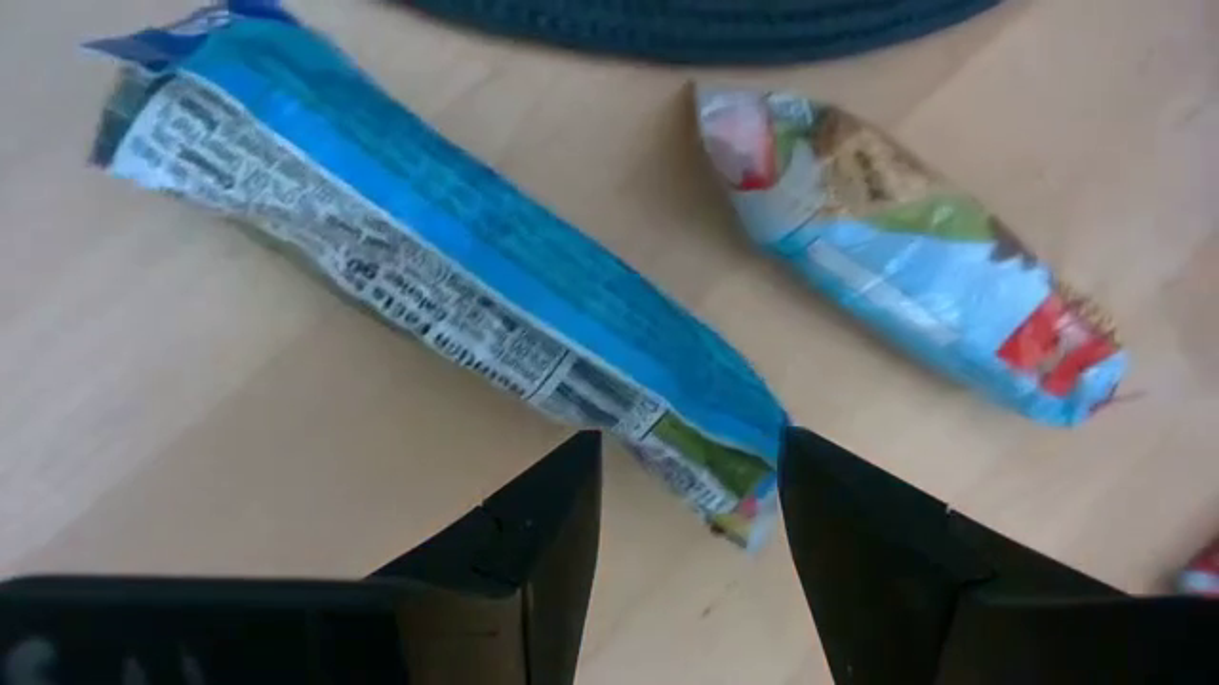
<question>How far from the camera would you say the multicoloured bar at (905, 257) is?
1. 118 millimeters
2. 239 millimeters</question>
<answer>1</answer>
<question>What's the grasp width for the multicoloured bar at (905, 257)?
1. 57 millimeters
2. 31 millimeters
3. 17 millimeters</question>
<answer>2</answer>
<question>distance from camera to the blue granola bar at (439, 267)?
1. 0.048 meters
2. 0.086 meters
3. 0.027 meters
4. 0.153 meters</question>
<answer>2</answer>
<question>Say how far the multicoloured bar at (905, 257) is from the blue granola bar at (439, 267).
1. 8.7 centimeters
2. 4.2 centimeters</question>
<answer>1</answer>
